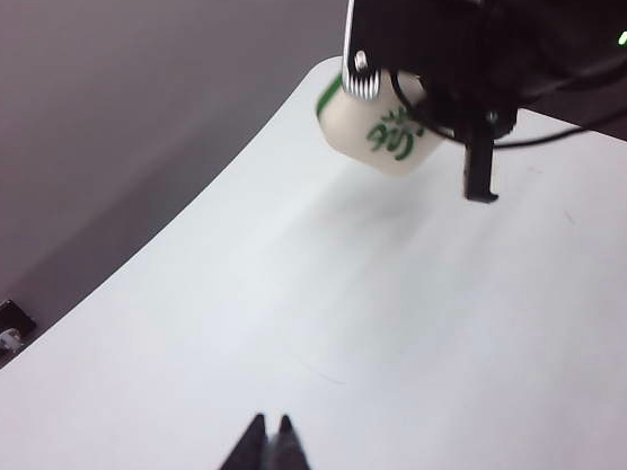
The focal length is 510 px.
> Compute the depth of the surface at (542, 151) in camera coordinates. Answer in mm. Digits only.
524
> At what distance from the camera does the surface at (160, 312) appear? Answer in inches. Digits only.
17.8
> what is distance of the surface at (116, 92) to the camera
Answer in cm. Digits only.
78.4
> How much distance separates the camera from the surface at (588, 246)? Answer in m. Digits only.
0.448
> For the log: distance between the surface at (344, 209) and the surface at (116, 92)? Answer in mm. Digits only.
473
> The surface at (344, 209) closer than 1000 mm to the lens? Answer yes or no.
Yes
